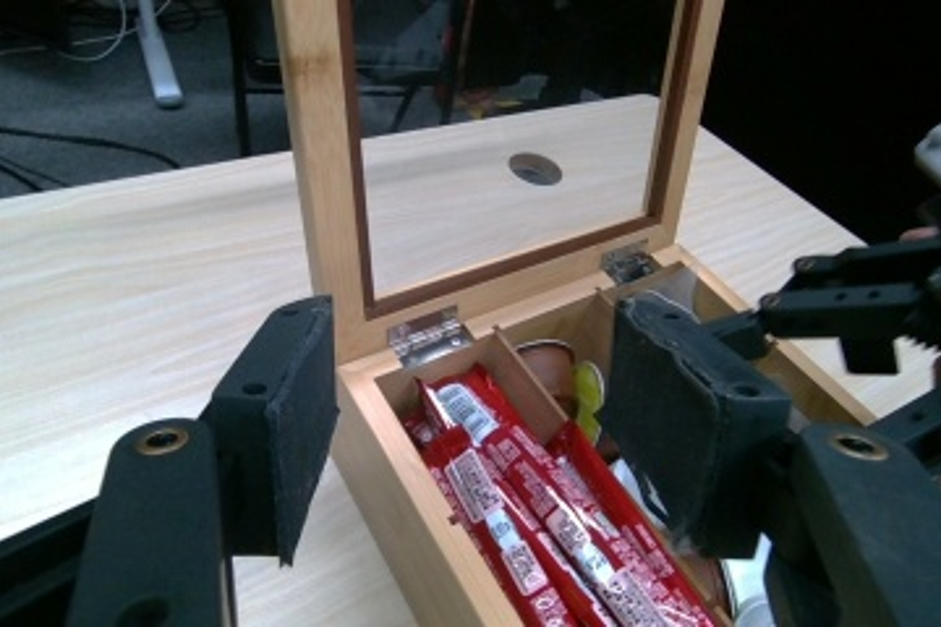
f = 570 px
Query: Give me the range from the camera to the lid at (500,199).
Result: 0.269 meters.
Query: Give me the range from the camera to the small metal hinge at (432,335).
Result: 0.264 meters.
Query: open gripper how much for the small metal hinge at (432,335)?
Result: 0.019 meters.
